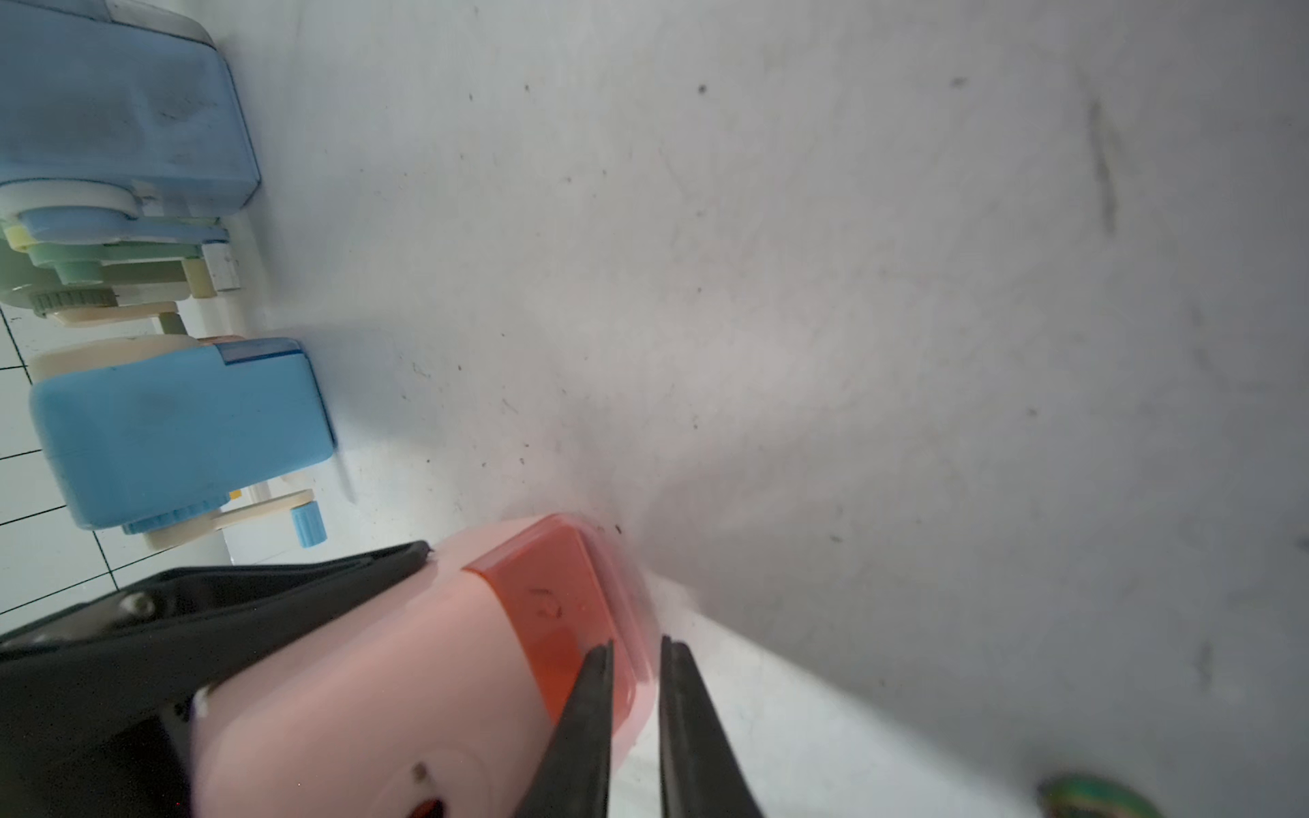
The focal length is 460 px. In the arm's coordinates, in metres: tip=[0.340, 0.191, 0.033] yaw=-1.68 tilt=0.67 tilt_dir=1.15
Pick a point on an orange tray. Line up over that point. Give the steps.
Orange tray: pixel (560, 602)
Going straight down, the gripper lands at: (689, 615)
Gap right in the image ≈ -0.024 m
Gap up in the image ≈ 0.004 m
Image right, in the arm's axes = (cos(yaw), sin(yaw)) = (cos(-1.68), sin(-1.68)) = (-0.109, -0.994)
Image up, in the arm's axes = (-sin(yaw), cos(yaw)) = (0.994, -0.109)
Move = gap right × image right + gap up × image up = -0.024 × (-0.109, -0.994) + 0.004 × (0.994, -0.109) = (0.007, 0.023) m
Goal = tip + move = (0.340, 0.191) + (0.007, 0.023) = (0.347, 0.214) m
Length of the move = √(0.007² + 0.023²) = 0.024 m
Lined up before the move (within 0.02 m)? 0.024 ≥ 0.02, so no
